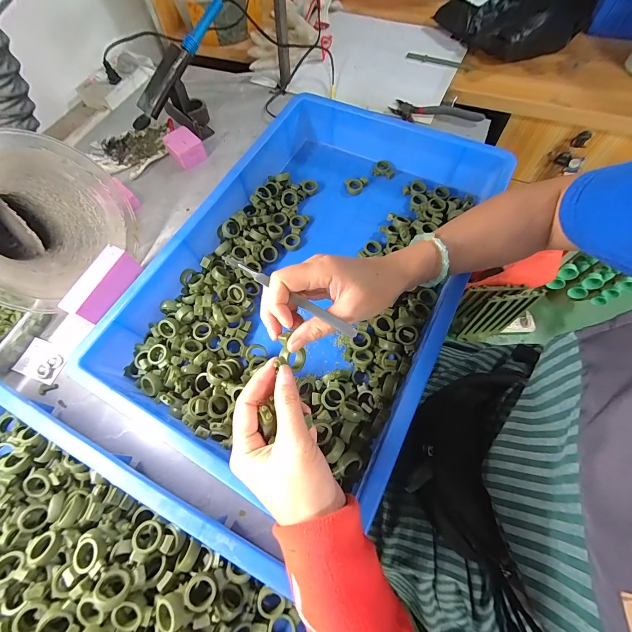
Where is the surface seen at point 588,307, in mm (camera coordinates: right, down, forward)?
(1035, -34, 1161)

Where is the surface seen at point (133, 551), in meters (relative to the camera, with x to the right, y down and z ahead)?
(-0.173, 0.222, 0.283)

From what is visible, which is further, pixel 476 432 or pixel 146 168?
pixel 146 168

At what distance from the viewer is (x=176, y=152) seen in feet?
1.88

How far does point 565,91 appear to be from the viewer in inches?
24.09

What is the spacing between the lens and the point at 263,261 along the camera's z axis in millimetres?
462

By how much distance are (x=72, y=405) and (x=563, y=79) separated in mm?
1058

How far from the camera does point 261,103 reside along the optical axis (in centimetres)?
67.8

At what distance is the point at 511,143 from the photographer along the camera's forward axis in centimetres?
69.4

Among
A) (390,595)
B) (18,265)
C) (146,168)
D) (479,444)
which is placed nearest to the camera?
(390,595)

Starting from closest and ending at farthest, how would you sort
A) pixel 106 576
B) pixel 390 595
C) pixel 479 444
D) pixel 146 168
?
pixel 390 595
pixel 106 576
pixel 479 444
pixel 146 168

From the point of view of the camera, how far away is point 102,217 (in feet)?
1.53

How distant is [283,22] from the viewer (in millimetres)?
610

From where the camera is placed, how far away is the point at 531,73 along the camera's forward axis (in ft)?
2.14

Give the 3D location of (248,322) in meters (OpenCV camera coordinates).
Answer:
(-0.095, 0.010, 0.425)

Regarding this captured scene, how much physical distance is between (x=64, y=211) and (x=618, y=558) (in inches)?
27.82

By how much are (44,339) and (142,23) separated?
2.942 feet

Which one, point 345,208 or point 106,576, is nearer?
point 106,576

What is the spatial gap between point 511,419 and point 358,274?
0.25 meters

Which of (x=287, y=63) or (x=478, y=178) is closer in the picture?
(x=478, y=178)

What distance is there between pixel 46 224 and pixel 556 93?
98.2 cm

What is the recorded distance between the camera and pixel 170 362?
382 mm

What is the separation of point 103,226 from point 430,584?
69.5cm
